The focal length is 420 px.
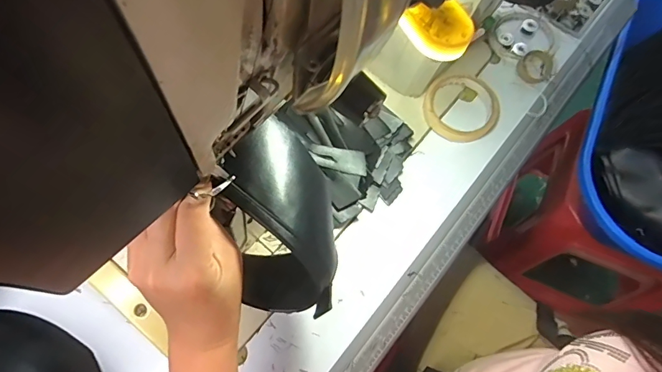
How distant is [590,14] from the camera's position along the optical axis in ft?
1.899

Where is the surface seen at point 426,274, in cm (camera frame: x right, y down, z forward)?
(10.5, 9.7, 46.7)

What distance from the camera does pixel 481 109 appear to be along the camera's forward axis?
20.62 inches

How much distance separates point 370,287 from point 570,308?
70.0 centimetres

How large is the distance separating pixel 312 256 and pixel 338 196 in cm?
16.2

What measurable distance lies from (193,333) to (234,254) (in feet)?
0.190

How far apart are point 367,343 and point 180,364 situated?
19.9cm

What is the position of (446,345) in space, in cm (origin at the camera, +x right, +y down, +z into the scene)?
(15.1, 20.9, 55.7)

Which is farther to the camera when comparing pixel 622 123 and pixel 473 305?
pixel 622 123

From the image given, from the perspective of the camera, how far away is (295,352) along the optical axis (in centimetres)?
42.4

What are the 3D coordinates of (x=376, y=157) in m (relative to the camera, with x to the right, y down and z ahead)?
(0.050, -0.032, 0.474)

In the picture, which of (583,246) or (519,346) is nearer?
(519,346)

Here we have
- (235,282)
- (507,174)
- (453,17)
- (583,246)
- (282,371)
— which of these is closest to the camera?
(453,17)

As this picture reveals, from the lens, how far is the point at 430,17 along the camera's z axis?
0.224 metres

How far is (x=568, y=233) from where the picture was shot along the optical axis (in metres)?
0.758

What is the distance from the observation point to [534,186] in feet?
4.396

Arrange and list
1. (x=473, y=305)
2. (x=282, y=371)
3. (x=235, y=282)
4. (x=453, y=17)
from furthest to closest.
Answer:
1. (x=473, y=305)
2. (x=282, y=371)
3. (x=235, y=282)
4. (x=453, y=17)

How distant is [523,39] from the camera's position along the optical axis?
56.8 centimetres

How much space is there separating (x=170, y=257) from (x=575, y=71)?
0.555 meters

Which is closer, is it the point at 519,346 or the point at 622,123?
the point at 519,346

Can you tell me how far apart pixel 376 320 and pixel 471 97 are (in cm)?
30.0

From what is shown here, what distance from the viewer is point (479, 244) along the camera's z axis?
1008mm

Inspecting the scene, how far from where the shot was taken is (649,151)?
1.992 feet
